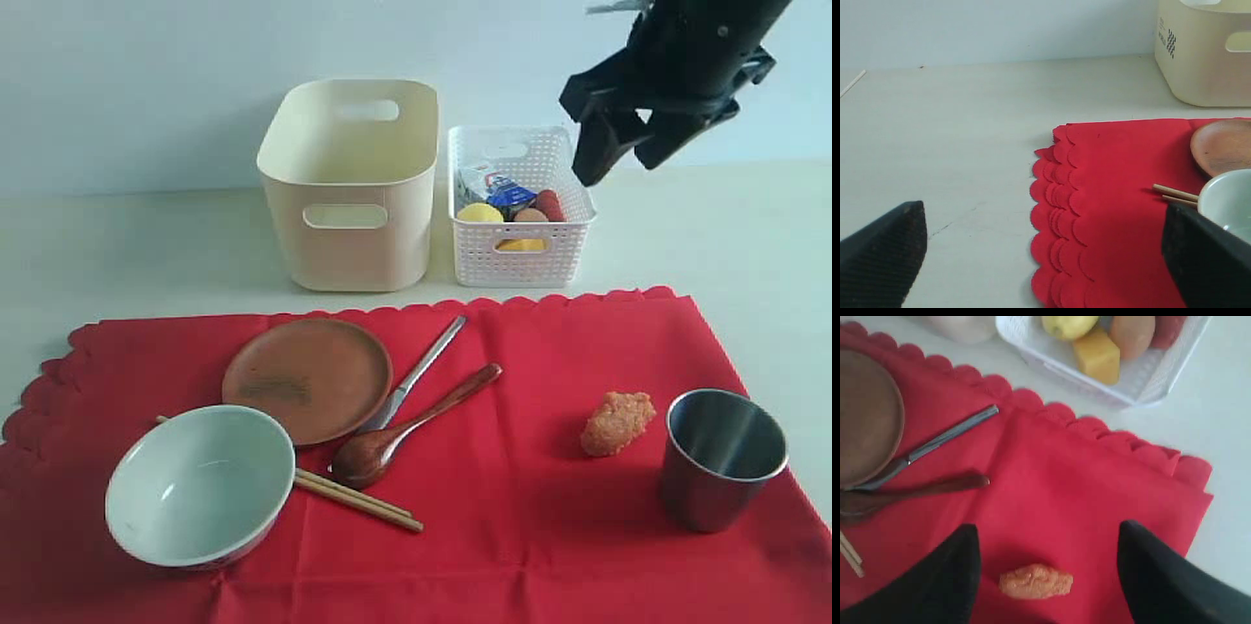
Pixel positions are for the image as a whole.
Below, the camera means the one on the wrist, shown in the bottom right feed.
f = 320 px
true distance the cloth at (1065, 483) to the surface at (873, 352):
252 mm
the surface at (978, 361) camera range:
343 mm
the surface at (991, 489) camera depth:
331 mm
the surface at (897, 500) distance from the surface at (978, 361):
171 mm
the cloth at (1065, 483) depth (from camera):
323 mm
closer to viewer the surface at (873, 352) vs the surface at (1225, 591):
the surface at (1225, 591)
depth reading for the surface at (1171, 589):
75 mm
